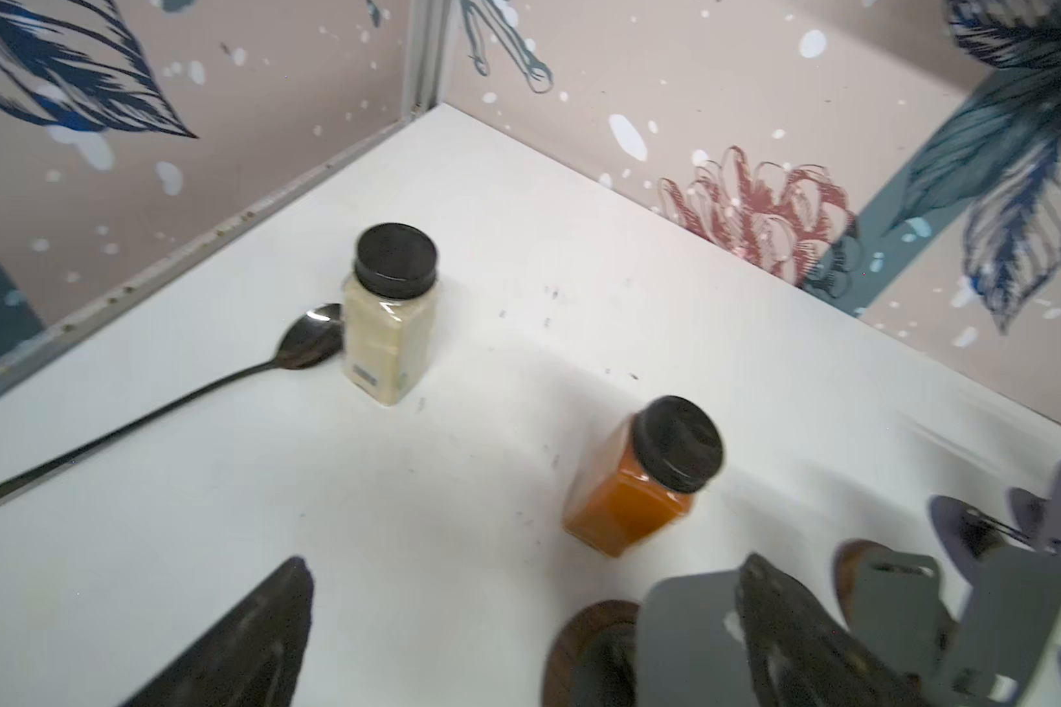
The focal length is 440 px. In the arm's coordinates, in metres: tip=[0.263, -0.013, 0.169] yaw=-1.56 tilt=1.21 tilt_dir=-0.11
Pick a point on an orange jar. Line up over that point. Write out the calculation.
Orange jar: at (659, 457)
Going straight down, the gripper lands at: (415, 668)
Gap right in the picture ≈ 0.086 m
Gap up in the picture ≈ 0.064 m
Picture right, in the arm's axes = (cos(yaw), sin(yaw)) = (cos(-1.56), sin(-1.56)) = (0.011, -1.000)
Picture up, in the arm's axes = (-sin(yaw), cos(yaw)) = (1.000, 0.011)
Move = gap right × picture right + gap up × picture up = 0.086 × (0.011, -1.000) + 0.064 × (1.000, 0.011) = (0.065, -0.085) m
Goal = tip + move = (0.263, -0.013) + (0.065, -0.085) = (0.328, -0.098) m
Length of the move = √(0.065² + (-0.085)²) = 0.107 m
Lined up to begin with (within 0.02 m)? 0.107 ≥ 0.02, so no
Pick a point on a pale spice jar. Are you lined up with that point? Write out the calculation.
Pale spice jar: at (391, 284)
Going straight down, the gripper lands at: (415, 668)
Gap right in the picture ≈ -0.046 m
Gap up in the picture ≈ 0.135 m
Picture right, in the arm's axes = (cos(yaw), sin(yaw)) = (cos(-1.56), sin(-1.56)) = (0.011, -1.000)
Picture up, in the arm's axes = (-sin(yaw), cos(yaw)) = (1.000, 0.011)
Move = gap right × picture right + gap up × picture up = -0.046 × (0.011, -1.000) + 0.135 × (1.000, 0.011) = (0.134, 0.047) m
Goal = tip + move = (0.263, -0.013) + (0.134, 0.047) = (0.397, 0.034) m
Length of the move = √(0.134² + 0.047²) = 0.142 m
Lined up (within 0.02 m)? 0.142 ≥ 0.02, so no
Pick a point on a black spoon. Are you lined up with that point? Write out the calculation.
Black spoon: at (310, 344)
Going straight down, the gripper lands at: (415, 668)
Gap right in the picture ≈ -0.092 m
Gap up in the picture ≈ 0.156 m
Picture right, in the arm's axes = (cos(yaw), sin(yaw)) = (cos(-1.56), sin(-1.56)) = (0.011, -1.000)
Picture up, in the arm's axes = (-sin(yaw), cos(yaw)) = (1.000, 0.011)
Move = gap right × picture right + gap up × picture up = -0.092 × (0.011, -1.000) + 0.156 × (1.000, 0.011) = (0.155, 0.094) m
Goal = tip + move = (0.263, -0.013) + (0.155, 0.094) = (0.418, 0.081) m
Length of the move = √(0.155² + 0.094²) = 0.181 m
Lined up (within 0.02 m)? 0.181 ≥ 0.02, so no
